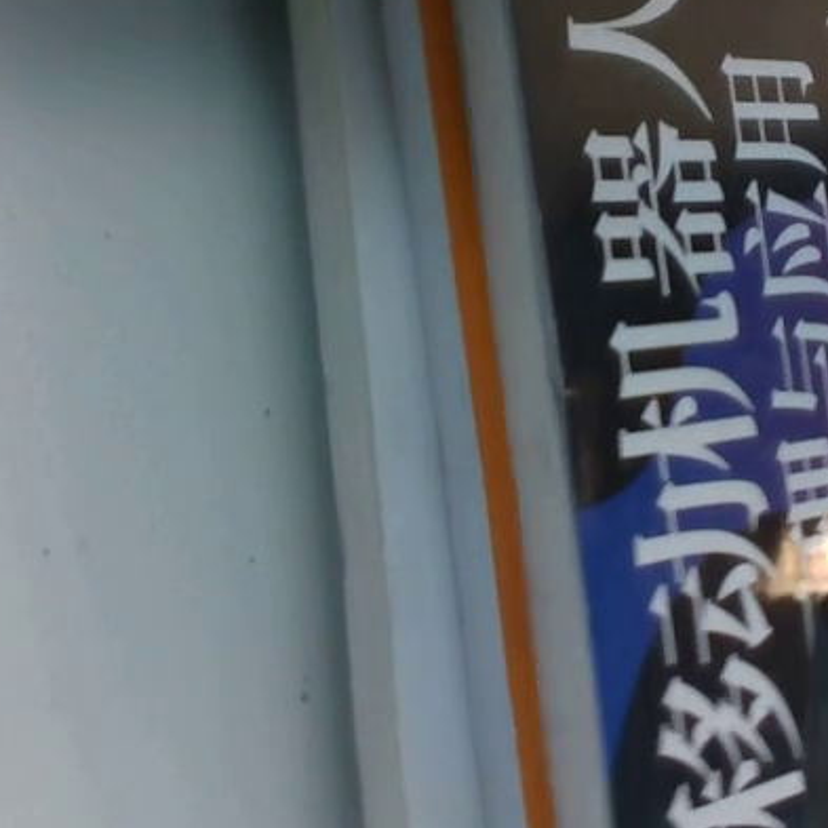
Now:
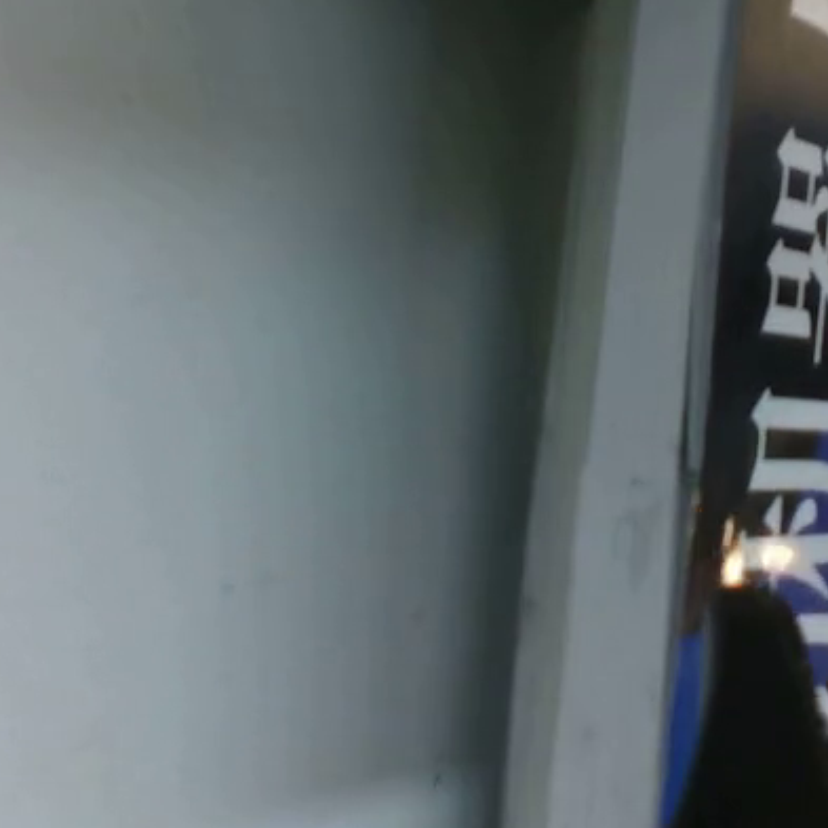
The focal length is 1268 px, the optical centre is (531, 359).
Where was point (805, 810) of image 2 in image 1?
on the gripper
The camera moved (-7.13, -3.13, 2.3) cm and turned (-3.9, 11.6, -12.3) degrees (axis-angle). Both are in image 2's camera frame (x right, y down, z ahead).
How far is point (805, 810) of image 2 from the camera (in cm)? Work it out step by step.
Match in image 1: it moves with the camera, so can't triangulate
Depth by eye ≈ 7.6 cm
